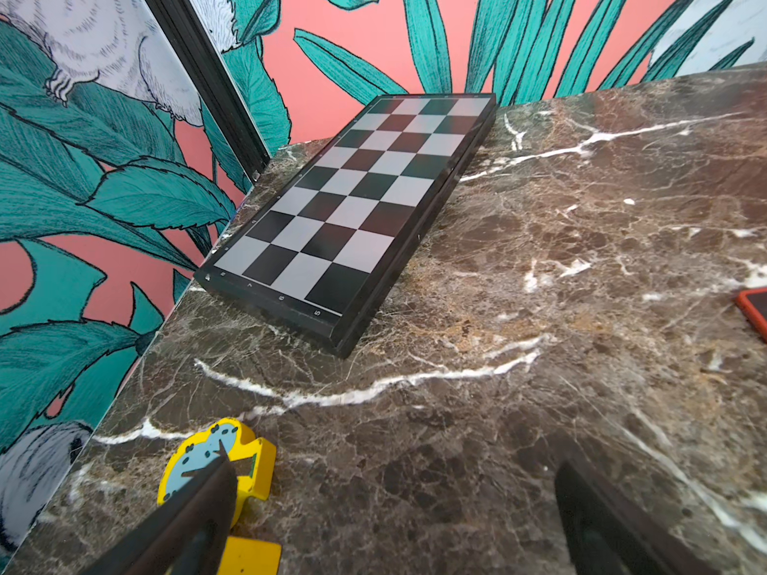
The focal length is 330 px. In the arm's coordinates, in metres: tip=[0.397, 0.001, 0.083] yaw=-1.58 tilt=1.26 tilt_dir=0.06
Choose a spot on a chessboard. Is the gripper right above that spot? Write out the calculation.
Chessboard: at (354, 209)
Spot straight below the gripper: (430, 526)
Offset right in the picture ≈ -0.038 m
Offset up in the picture ≈ 0.186 m
Picture right, in the arm's axes = (cos(yaw), sin(yaw)) = (cos(-1.58), sin(-1.58)) = (-0.009, -1.000)
Picture up, in the arm's axes = (-sin(yaw), cos(yaw)) = (1.000, -0.009)
Move = offset right × picture right + offset up × picture up = -0.038 × (-0.009, -1.000) + 0.186 × (1.000, -0.009) = (0.186, 0.036) m
Goal = tip + move = (0.397, 0.001) + (0.186, 0.036) = (0.583, 0.037) m
Length of the move = √(0.186² + 0.036²) = 0.189 m
Lined up (within 0.02 m)? 0.189 ≥ 0.02, so no
